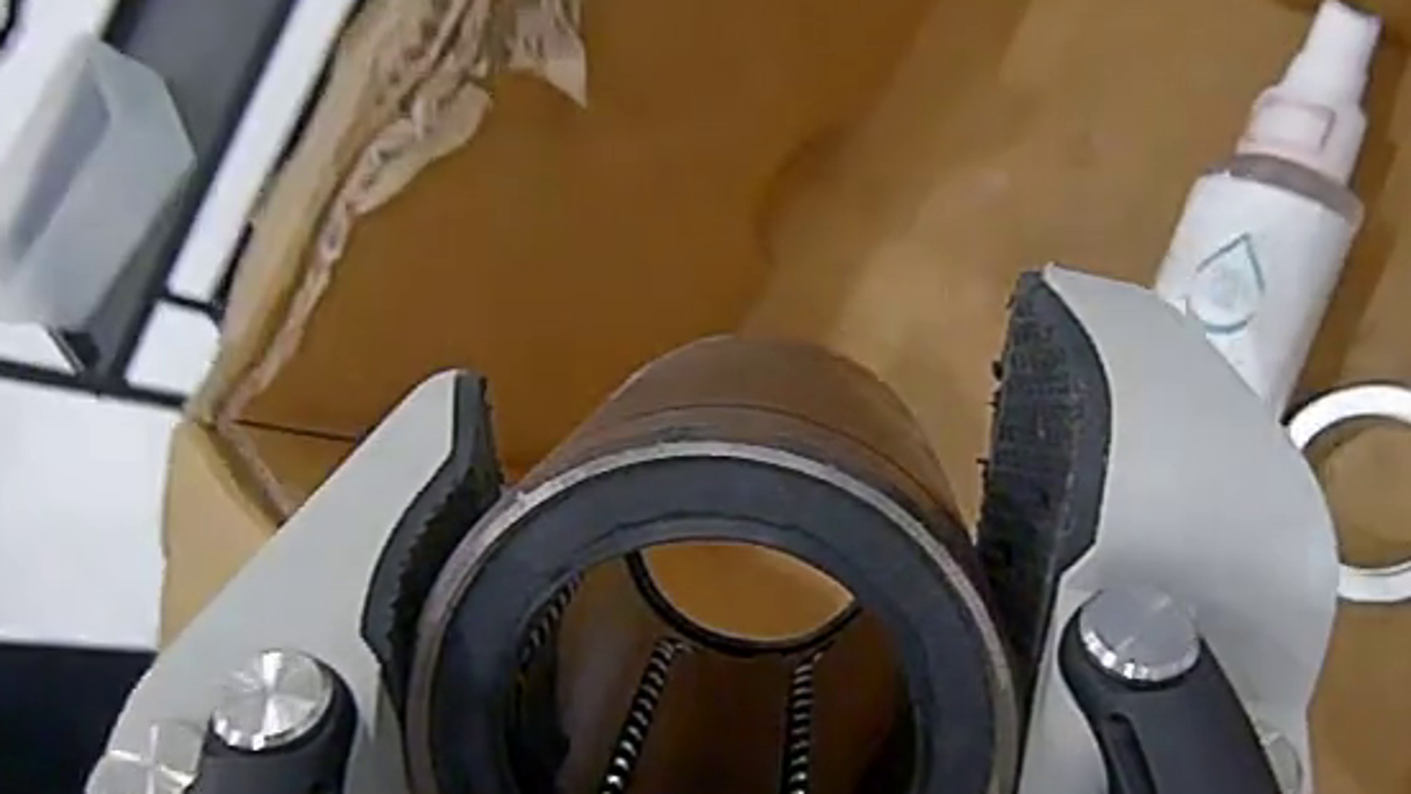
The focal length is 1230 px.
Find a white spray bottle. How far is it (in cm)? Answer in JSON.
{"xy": [1286, 203], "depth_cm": 27.5}
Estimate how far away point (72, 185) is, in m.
1.163
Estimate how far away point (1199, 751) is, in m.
0.078
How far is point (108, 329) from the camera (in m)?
1.185
